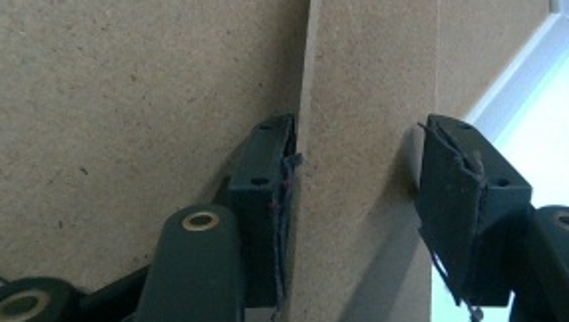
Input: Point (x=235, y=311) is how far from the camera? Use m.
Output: 0.057 meters
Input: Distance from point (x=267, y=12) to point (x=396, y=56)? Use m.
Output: 0.040 meters
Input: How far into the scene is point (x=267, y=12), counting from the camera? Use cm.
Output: 11.7 centimeters
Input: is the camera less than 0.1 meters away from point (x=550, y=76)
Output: No
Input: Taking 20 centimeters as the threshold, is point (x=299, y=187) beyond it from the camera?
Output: No
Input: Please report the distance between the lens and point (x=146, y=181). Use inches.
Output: 4.2 inches
